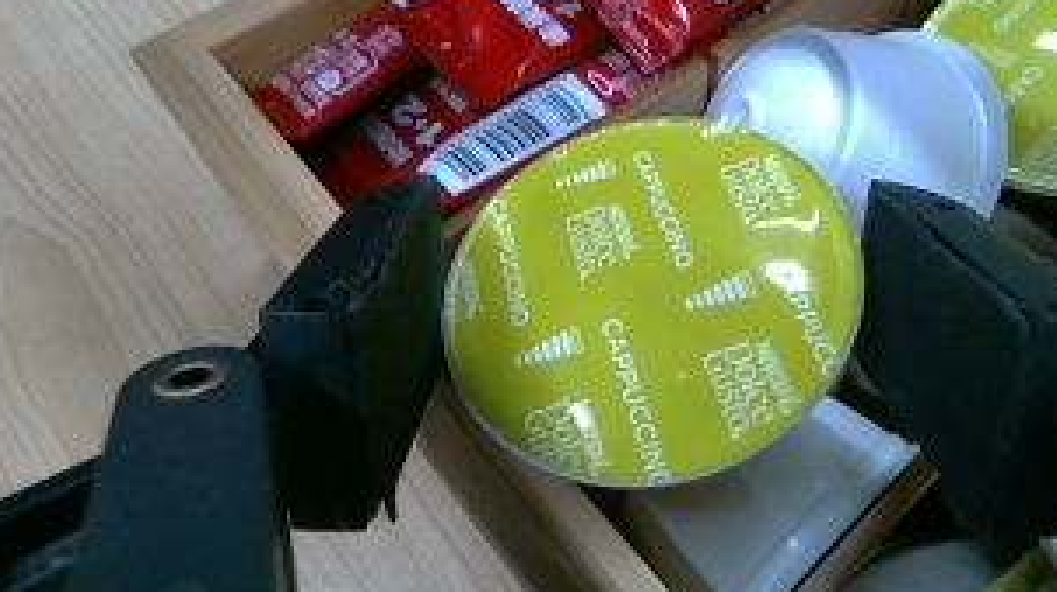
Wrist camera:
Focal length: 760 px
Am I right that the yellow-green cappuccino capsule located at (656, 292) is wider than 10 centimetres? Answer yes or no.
No

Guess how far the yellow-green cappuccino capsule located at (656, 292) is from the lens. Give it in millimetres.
79

